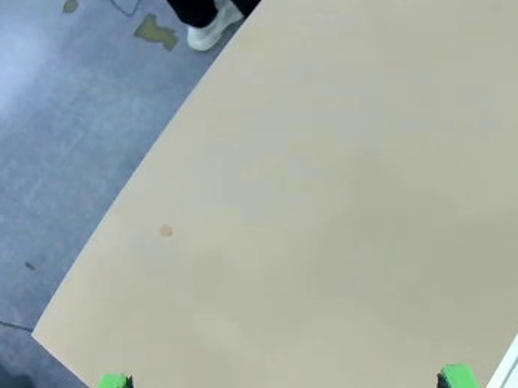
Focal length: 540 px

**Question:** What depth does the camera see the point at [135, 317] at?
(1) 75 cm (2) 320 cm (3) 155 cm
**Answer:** (1) 75 cm

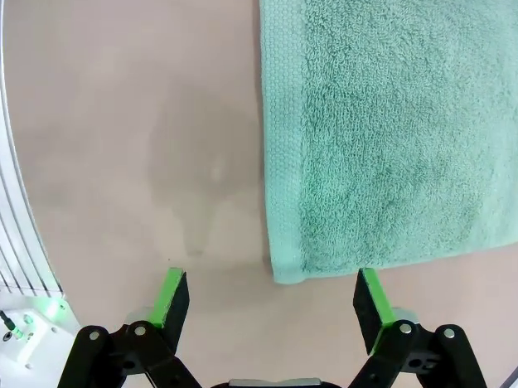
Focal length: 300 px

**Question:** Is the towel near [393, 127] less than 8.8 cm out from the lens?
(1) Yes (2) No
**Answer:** (2) No

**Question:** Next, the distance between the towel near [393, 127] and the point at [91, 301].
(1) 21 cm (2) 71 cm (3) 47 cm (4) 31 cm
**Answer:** (1) 21 cm

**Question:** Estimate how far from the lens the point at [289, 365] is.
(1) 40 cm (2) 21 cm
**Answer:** (2) 21 cm

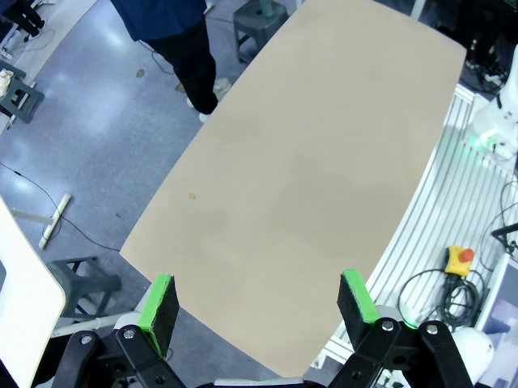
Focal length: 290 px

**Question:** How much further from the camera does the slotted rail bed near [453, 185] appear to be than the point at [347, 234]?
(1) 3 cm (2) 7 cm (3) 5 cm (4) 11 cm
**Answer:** (4) 11 cm

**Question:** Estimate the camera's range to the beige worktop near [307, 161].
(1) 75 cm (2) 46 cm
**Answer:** (1) 75 cm

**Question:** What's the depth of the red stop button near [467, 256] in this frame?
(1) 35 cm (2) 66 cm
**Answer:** (2) 66 cm

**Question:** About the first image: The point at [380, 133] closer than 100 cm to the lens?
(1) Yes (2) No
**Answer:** (1) Yes

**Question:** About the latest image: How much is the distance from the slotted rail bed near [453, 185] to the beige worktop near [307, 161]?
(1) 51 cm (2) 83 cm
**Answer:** (1) 51 cm

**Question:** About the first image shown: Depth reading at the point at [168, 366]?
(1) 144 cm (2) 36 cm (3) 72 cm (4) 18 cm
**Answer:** (3) 72 cm

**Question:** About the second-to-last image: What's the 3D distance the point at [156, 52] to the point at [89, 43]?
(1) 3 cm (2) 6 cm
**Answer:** (1) 3 cm

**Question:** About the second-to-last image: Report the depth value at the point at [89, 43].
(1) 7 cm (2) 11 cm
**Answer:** (2) 11 cm

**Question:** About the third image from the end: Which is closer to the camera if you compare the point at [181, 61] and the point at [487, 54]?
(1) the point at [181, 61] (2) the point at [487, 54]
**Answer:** (2) the point at [487, 54]

